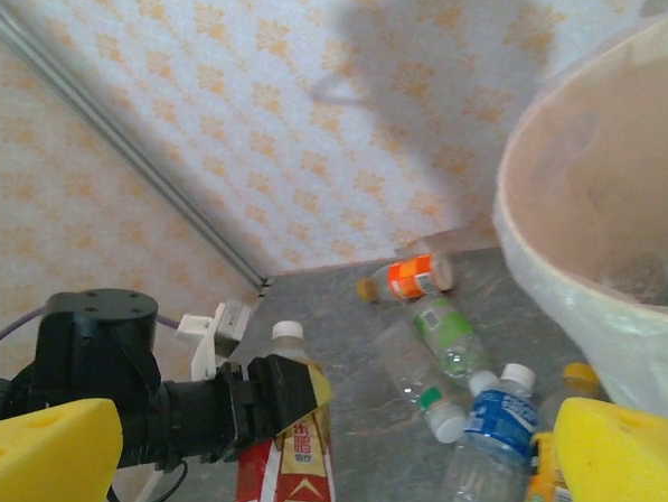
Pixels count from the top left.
* **L/R offset from the jaws to the bottle at pixel (483,486) (metres):** right: 0.13
* **jaw tips to the bottle at pixel (483,486) forward along the approach axis (metres):** 0.19
